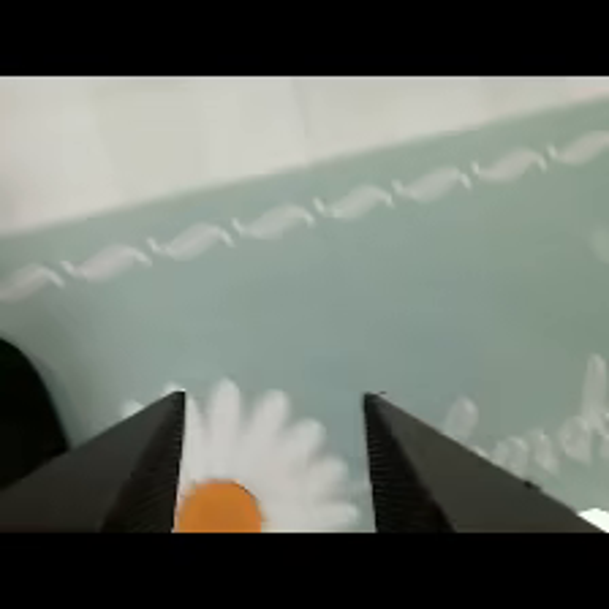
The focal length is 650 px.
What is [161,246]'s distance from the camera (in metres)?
0.260

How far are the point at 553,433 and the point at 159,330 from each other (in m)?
0.179

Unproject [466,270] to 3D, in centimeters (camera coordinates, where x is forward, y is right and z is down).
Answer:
(27.8, 7.8, -1.9)

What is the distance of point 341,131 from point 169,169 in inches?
2.76

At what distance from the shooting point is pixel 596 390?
0.291 m

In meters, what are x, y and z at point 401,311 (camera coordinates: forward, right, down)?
(0.276, 0.050, -0.002)

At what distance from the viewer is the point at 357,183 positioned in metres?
0.267

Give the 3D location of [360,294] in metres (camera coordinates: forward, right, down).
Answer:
(0.273, 0.032, -0.008)

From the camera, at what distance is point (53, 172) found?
251 millimetres

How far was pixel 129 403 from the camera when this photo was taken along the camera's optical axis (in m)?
0.266

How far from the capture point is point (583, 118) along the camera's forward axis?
276mm

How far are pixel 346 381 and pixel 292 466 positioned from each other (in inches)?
1.69

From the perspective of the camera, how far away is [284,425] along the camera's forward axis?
276 mm

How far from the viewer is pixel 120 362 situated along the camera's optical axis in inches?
10.40

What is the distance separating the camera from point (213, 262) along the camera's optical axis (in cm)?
26.4

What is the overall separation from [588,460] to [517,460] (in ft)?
0.109

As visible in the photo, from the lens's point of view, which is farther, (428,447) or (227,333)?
(227,333)

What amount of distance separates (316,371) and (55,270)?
4.44 inches

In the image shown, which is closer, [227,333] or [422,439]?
[422,439]

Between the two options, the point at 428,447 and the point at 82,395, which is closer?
the point at 428,447

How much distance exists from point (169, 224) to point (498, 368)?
153mm
